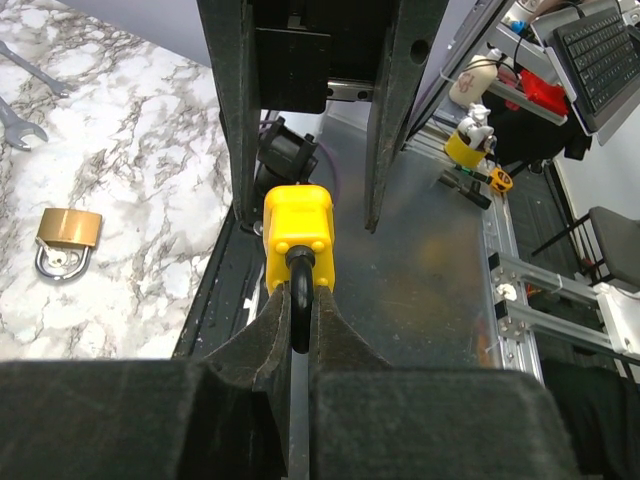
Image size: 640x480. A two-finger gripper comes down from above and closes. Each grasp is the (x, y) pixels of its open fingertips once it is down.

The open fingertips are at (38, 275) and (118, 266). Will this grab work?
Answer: No

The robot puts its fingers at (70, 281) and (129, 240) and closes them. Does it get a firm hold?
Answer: No

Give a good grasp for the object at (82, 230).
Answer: [[29, 238], [107, 232]]

